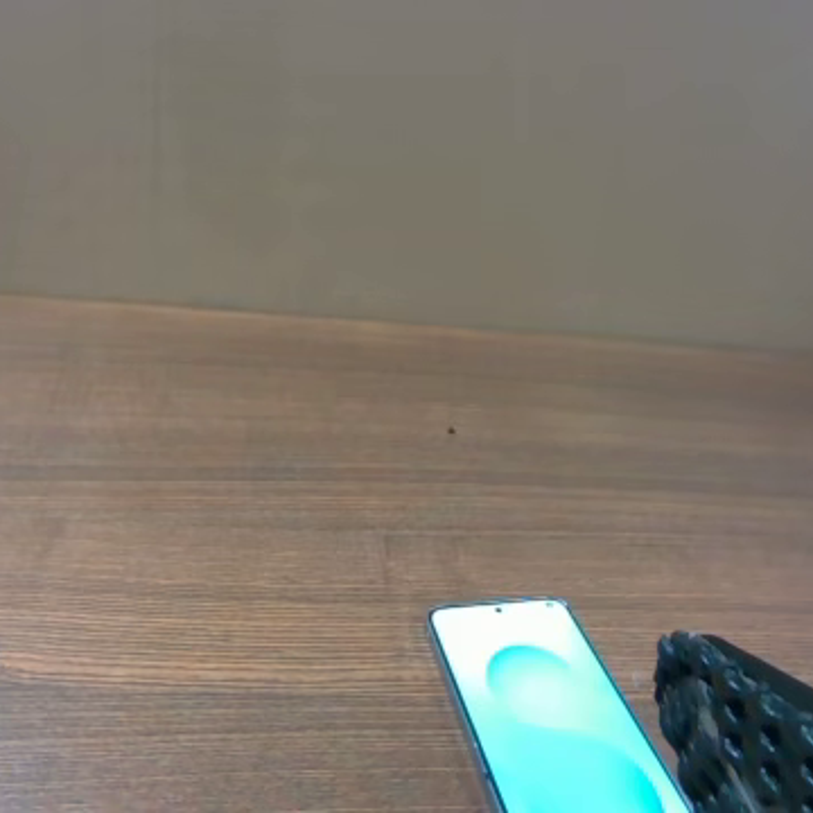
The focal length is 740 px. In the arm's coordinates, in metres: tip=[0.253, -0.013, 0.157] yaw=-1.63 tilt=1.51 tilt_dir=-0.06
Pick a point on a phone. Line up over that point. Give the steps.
Phone: pixel (558, 744)
Where the gripper would land: below the image
Gap right in the image ~ 0.103 m
Gap up in the image ~ 0.113 m
Image right, in the arm's axes = (cos(yaw), sin(yaw)) = (cos(-1.63), sin(-1.63)) = (-0.059, -0.998)
Image up, in the arm's axes = (-sin(yaw), cos(yaw)) = (0.998, -0.059)
Move = gap right * image right + gap up * image up = 0.103 * (-0.059, -0.998) + 0.113 * (0.998, -0.059) = (0.107, -0.109) m
Goal = tip + move = (0.253, -0.013) + (0.107, -0.109) = (0.360, -0.122) m
Length of the move = sqrt(0.107**2 + (-0.109)**2) = 0.153 m
Lined up before the move (within 0.02 m)? 0.153 >= 0.02, so no
